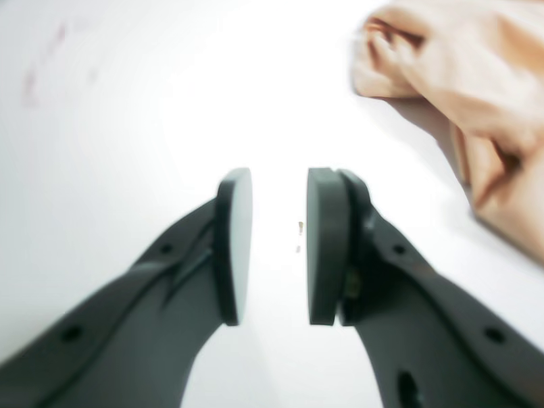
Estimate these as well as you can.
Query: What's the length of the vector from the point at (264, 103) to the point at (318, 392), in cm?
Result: 22.7
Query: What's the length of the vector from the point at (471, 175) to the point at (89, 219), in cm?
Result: 26.0
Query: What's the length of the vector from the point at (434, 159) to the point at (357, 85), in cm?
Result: 9.6
